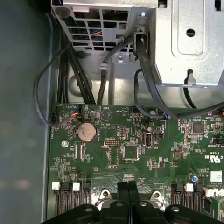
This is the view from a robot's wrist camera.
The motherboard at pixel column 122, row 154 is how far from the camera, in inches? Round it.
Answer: Approx. 8 inches.
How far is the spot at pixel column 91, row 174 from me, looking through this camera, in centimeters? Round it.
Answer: Approx. 20 centimeters.
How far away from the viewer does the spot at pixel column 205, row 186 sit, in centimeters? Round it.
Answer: Approx. 20 centimeters.
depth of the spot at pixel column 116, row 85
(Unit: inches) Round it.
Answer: Approx. 9 inches.
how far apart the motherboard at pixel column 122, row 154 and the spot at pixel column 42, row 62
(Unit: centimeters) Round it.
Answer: Approx. 13 centimeters.
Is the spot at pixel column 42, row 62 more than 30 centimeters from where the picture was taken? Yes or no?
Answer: No.
